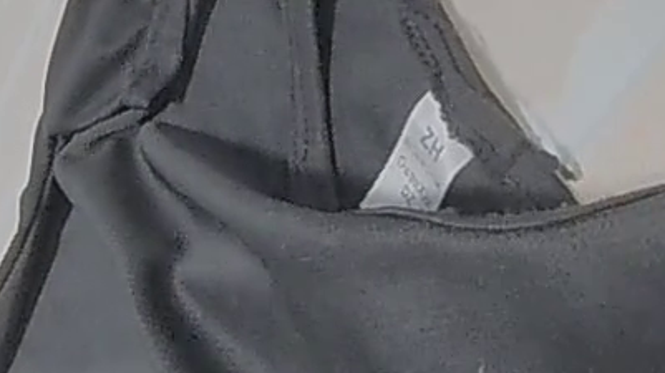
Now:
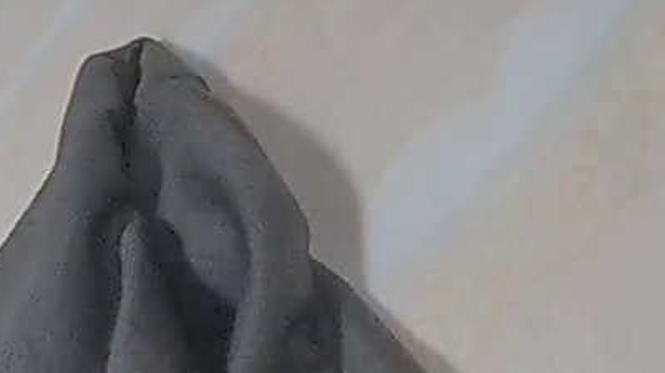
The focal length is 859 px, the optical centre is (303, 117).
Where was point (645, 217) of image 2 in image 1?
out of view
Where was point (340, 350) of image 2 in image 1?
out of view
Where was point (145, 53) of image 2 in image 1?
out of view
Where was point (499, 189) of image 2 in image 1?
out of view
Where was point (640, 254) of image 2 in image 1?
out of view
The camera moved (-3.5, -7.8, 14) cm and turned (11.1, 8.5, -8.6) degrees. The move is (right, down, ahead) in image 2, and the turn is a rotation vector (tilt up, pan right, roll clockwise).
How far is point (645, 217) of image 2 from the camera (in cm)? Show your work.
Same point in image 1: out of view, so can't triangulate
Estimated depth ≈ 9.8 cm
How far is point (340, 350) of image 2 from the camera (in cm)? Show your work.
Same point in image 1: out of view, so can't triangulate
Estimated depth ≈ 12.4 cm
